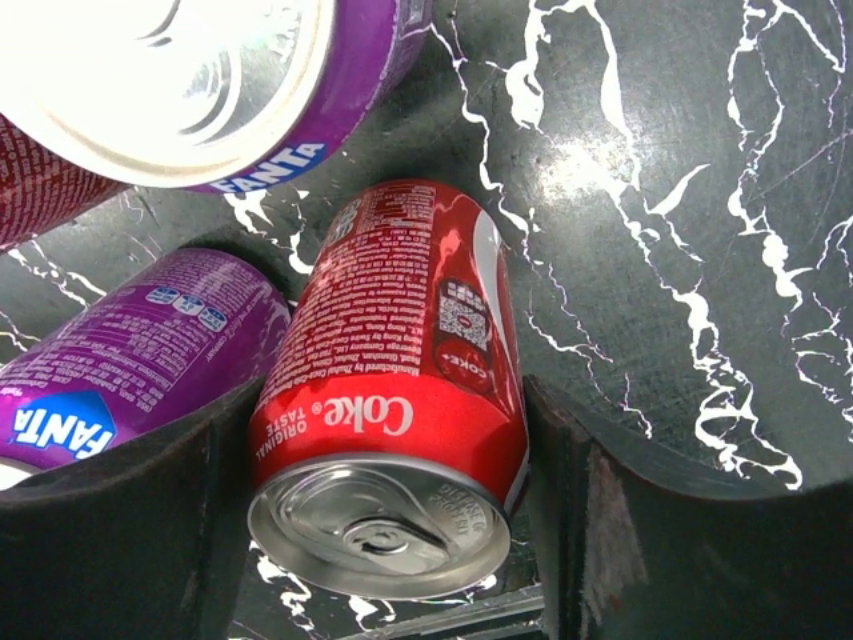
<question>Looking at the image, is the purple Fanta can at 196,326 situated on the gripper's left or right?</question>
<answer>Should be left.</answer>
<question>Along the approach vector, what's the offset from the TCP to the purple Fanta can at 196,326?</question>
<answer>Still 20 millimetres.</answer>
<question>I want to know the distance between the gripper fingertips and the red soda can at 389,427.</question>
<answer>The fingertips are 54 millimetres from the red soda can at 389,427.</answer>
